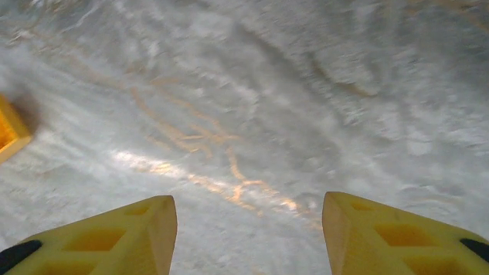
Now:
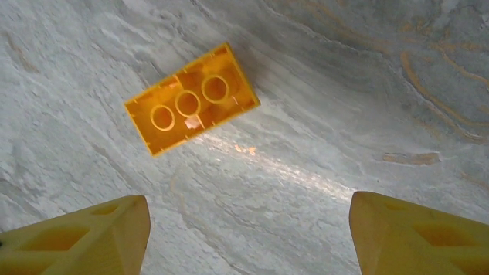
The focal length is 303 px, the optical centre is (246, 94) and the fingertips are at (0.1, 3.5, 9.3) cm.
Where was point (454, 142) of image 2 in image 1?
[178, 153]
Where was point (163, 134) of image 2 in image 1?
out of view
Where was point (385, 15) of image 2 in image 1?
[115, 62]
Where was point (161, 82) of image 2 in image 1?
out of view
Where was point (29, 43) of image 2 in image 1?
out of view
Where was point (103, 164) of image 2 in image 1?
out of view
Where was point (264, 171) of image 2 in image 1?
[59, 190]
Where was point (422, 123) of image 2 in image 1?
[155, 141]
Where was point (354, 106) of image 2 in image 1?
[110, 132]
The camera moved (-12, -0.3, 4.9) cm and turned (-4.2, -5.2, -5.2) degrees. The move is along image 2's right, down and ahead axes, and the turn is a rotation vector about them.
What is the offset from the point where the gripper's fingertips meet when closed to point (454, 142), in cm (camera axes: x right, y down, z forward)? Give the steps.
Match in image 1: (178, 153)
Lens distortion: small
Corrected for the turn = (178, 153) rotated by (4.2, 5.2, 5.2) degrees = (203, 124)
Parallax in x = 203 - 454 = -251 px
Pixels from centre = 203 - 246 = -43 px
Depth = (focal length * move right - pixels from centre * move ahead) / parallax = (303 * (-12) - (-43) * 4.9) / (-251) = (-3636 - (-210.7)) / (-251) = -3425.3 / (-251) = 13.6 cm
Right of the camera = (x - centre x) * depth / focal length = (454 - 246) * 13.6 / 303 = 9.3 cm
Down from the camera = (y - centre y) * depth / focal length = (142 - 94) * 13.6 / 303 = 2.2 cm
From the fingertips = (right, down, depth) - fingertips = (9.3, 2.2, 13.6) - (0.1, 3.5, 9.3) = (9.2, -1.3, 4.3) cm
Would closing now pinch that exact spot? no
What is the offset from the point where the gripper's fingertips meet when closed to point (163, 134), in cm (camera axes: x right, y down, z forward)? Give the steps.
Match in image 1: out of view, so can't triangulate
Depth ~ 15.0 cm
Right of the camera = (x - centre x) * depth / focal length = (163 - 246) * 15.0 / 303 = -4.1 cm
Down from the camera = (y - centre y) * depth / focal length = (134 - 94) * 15.0 / 303 = 2.0 cm
From the fingertips = (right, down, depth) - fingertips = (-4.1, 2.0, 15.0) - (0.1, 3.5, 9.3) = (-4.2, -1.5, 5.7) cm
Would closing now pinch that exact spot? no
